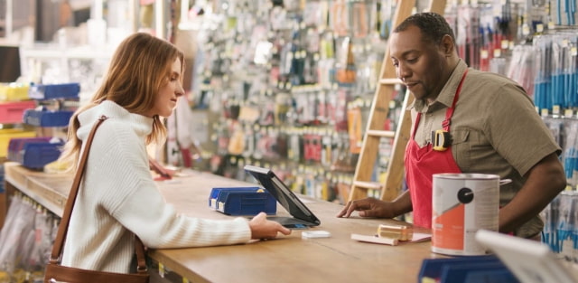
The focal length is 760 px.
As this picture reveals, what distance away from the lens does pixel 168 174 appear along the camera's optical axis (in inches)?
199

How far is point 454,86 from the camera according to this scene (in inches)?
112

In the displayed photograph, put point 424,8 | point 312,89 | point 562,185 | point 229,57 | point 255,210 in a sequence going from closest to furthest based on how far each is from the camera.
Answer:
point 562,185 < point 255,210 < point 424,8 < point 312,89 < point 229,57

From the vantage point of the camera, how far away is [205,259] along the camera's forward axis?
7.70 feet

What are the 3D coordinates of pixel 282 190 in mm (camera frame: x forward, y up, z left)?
(2896, -186, 26)

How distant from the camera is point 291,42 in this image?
8570mm

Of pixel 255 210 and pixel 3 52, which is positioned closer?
pixel 255 210

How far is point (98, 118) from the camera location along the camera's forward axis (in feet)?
8.66

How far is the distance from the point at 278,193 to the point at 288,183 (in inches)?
231

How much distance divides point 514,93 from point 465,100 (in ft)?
0.63

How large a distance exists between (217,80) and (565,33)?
6.39 meters

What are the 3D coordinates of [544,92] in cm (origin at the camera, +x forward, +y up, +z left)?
(489, 31, -164)

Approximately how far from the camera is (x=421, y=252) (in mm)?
2346

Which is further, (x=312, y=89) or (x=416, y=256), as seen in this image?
(x=312, y=89)

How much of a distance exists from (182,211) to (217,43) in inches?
287

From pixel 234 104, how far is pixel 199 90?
2.97 ft

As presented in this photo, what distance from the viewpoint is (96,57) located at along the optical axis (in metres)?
8.23

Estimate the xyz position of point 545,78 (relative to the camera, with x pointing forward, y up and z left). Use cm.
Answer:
(489, 41, -165)

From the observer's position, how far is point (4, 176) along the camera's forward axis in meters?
7.07

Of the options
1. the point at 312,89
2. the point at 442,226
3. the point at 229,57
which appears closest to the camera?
the point at 442,226

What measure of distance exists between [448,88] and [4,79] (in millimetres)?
5753

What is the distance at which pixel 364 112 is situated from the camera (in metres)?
7.43

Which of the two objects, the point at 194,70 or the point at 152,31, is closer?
the point at 152,31
